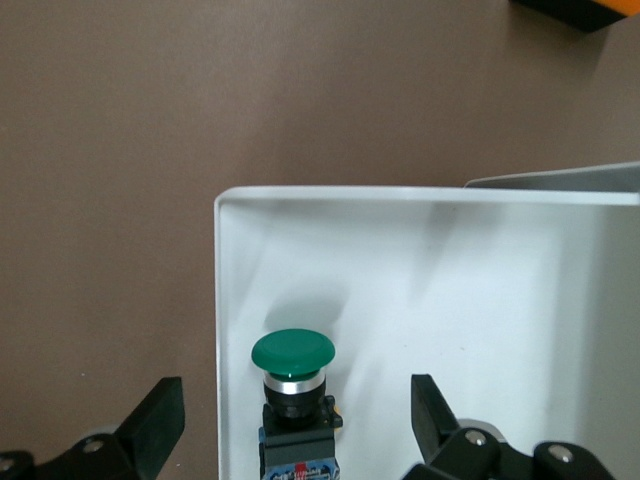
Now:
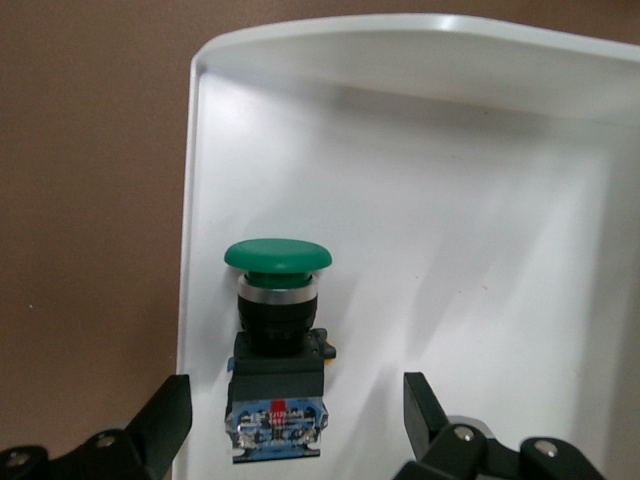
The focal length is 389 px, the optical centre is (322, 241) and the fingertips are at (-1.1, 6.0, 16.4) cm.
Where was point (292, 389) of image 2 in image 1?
[310, 454]
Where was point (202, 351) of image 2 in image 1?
[237, 420]
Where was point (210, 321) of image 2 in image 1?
[242, 396]
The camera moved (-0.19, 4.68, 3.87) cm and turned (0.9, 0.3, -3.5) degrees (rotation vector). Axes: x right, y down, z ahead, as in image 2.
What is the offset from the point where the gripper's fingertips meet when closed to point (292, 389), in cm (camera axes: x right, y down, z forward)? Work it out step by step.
In image 1: (310, 454)
Lens distortion: small
With the camera's turn undone = (310, 454) rotated by (-0.9, -0.3, 3.5) degrees = (295, 461)
Parallax in y = 461 - 389 = 72 px
Pixels from centre = 461 - 241 = 220 px
Depth = (focal length × move down - pixels from centre × move ahead) / parallax = (389 × 4.68 - 220 × 3.87) / 72 = (1820.52 - 851.4) / 72 = 969.12 / 72 = 13.5 cm
Right of the camera = (x - centre x) × depth / focal length = (292 - 322) × 13.5 / 389 = -1.0 cm
Down from the camera = (y - centre y) × depth / focal length = (389 - 241) × 13.5 / 389 = 5.1 cm
Offset = (right, down, depth) - fingertips = (-1.0, 5.1, 13.5) - (-1.1, 6.0, 16.4) = (0.1, -0.9, -2.9) cm
Between the fingers? maybe
